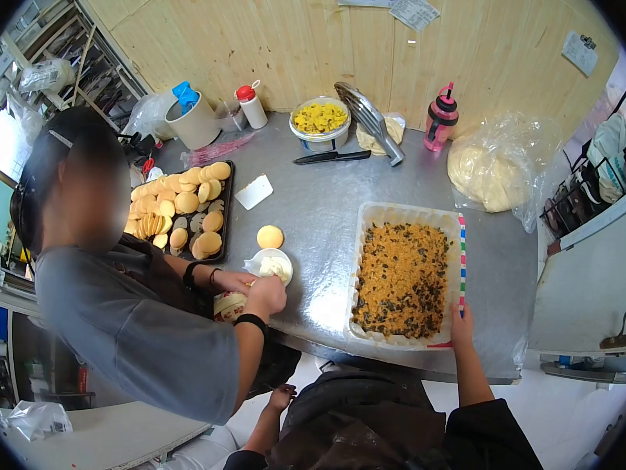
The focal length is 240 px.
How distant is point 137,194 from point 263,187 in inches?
24.55

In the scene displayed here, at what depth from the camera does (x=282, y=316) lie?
0.661m

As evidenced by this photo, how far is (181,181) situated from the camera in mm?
830

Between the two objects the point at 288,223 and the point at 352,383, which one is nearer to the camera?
the point at 352,383

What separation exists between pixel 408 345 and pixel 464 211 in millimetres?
458

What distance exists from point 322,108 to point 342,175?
0.252 m

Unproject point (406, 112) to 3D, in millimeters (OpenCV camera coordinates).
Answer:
(332, -428, 726)

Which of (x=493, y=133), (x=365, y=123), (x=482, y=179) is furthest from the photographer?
(x=365, y=123)

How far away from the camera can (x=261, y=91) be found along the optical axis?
0.819m

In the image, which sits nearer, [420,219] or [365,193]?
[420,219]

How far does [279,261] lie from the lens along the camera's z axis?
672mm

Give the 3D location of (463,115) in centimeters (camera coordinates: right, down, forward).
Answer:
(50.7, -39.9, 62.0)

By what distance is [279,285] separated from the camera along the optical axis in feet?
1.697

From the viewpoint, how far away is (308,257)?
2.279 ft

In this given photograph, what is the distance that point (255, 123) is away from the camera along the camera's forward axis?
0.874 metres

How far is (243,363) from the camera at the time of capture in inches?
12.02

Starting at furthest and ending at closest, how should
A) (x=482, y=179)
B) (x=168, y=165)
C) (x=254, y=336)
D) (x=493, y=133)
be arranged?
(x=168, y=165) > (x=482, y=179) > (x=493, y=133) > (x=254, y=336)

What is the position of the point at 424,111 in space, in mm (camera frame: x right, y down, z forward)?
(384, -421, 685)

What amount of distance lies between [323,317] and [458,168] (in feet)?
2.013

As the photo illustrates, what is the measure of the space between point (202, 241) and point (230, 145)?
0.417 m

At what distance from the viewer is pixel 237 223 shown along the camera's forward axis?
0.775 m

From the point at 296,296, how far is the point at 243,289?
0.196 m
